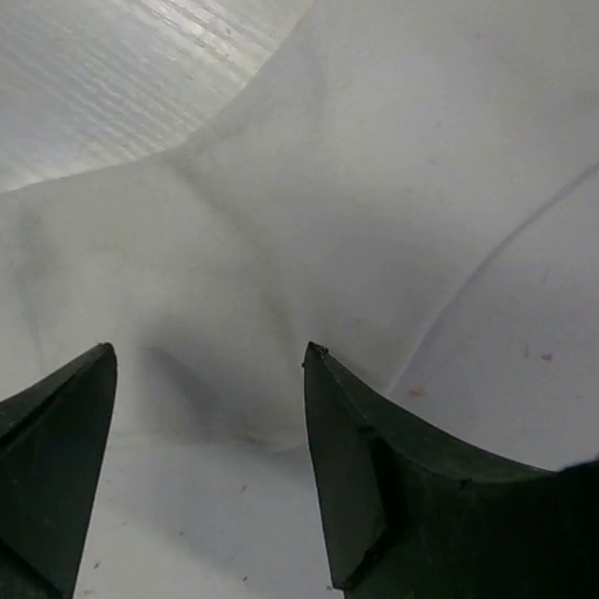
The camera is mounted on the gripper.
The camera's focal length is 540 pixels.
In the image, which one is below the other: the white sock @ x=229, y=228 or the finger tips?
the finger tips
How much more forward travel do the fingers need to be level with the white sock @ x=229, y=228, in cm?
3.7 centimetres
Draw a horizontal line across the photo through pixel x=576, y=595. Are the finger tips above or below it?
above
